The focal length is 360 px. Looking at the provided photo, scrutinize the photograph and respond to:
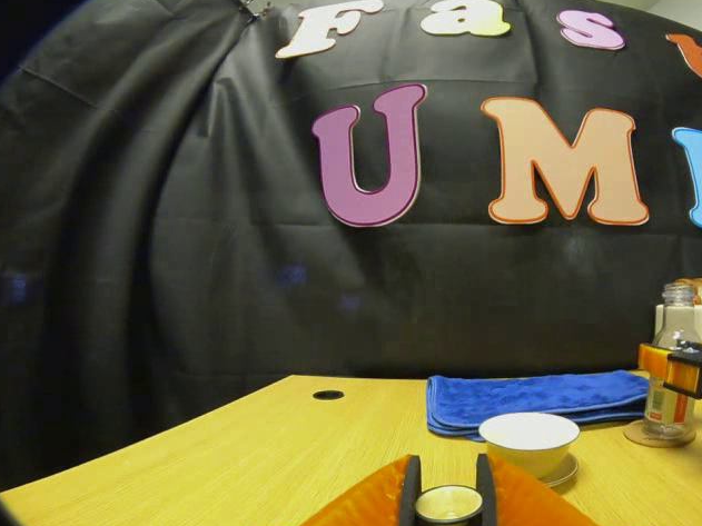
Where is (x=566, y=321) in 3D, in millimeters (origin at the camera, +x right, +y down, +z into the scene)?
(404, 122, 572)

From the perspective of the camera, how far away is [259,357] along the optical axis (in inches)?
28.34

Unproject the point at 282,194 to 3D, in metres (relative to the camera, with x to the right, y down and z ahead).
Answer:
(-0.156, -0.170, 0.759)

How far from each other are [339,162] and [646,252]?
66.6cm

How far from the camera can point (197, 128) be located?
769 mm

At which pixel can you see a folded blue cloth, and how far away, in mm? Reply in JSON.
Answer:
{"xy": [536, 397], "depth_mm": 369}

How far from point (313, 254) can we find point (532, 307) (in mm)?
450

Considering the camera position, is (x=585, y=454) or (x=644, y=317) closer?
(x=585, y=454)

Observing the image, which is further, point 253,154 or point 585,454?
point 253,154

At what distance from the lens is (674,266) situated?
1.637 feet

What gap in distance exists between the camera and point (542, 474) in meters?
0.20

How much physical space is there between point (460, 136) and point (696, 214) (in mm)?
555

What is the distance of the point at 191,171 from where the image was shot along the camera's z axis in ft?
2.45

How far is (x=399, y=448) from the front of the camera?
32.6cm

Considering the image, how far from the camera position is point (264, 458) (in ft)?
1.02

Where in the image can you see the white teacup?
(530, 440)

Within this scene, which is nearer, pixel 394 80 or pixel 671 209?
pixel 671 209

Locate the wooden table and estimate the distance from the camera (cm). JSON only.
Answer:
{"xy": [208, 486], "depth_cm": 23.9}

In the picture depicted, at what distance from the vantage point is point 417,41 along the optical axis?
737mm

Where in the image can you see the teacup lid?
[448,506]

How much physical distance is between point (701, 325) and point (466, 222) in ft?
1.53

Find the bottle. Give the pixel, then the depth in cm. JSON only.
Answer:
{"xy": [670, 413], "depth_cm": 20.9}
